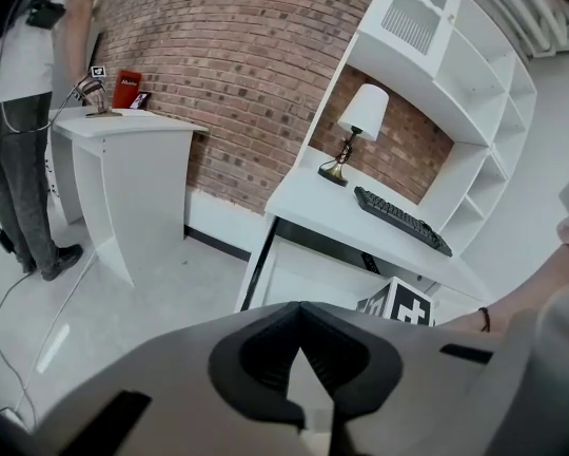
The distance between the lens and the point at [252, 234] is 106 cm.
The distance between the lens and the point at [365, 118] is 43 cm.
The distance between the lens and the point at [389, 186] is 77 cm.
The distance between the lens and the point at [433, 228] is 57 cm.
